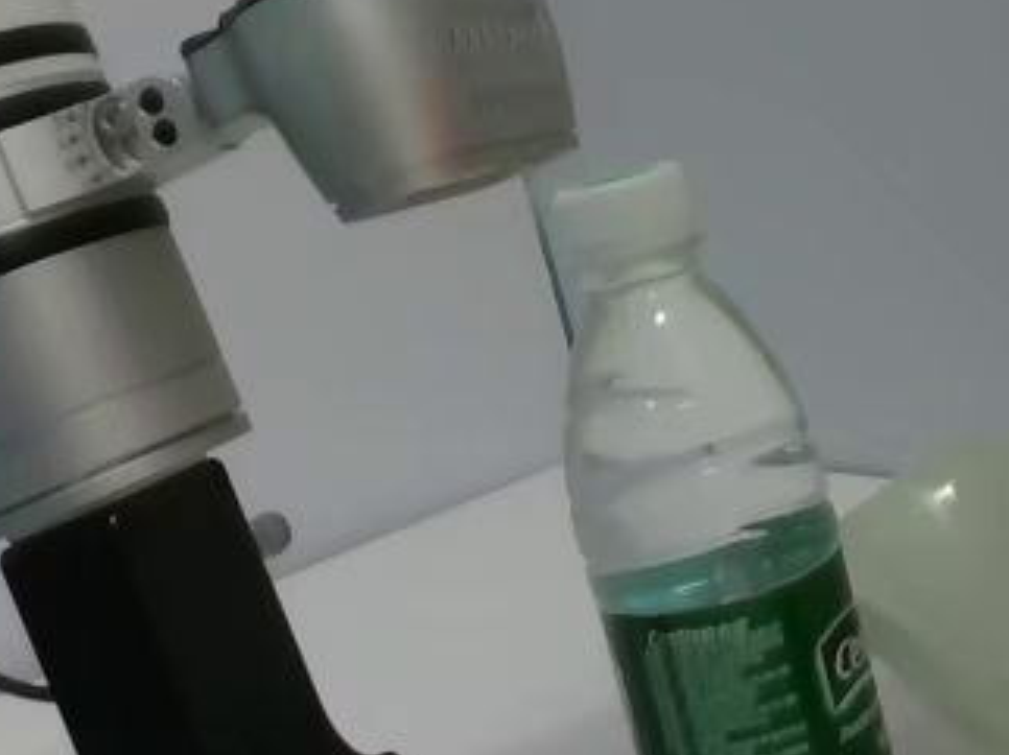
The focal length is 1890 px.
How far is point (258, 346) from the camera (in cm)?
89.4
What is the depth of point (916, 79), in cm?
71.1
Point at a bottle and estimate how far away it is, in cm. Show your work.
Location: (694, 480)
Endpoints: (594, 587), (836, 523)
Size in pixels = √((836 − 594)² + (587 − 523)²) = 250 px
Actual size ≈ 5.7 cm
Distance = focal length × actual size ÷ size in pixels = 1890 × 5.7 ÷ 250 = 43.1 cm
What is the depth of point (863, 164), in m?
0.751
